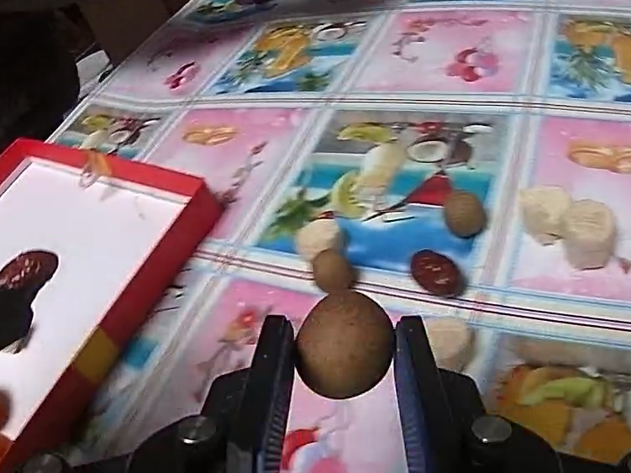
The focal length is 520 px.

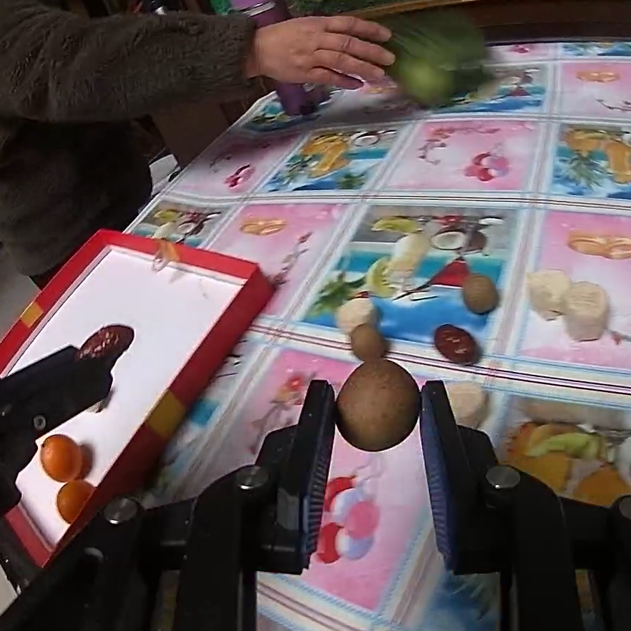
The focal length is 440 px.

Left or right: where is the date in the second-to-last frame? left
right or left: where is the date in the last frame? left
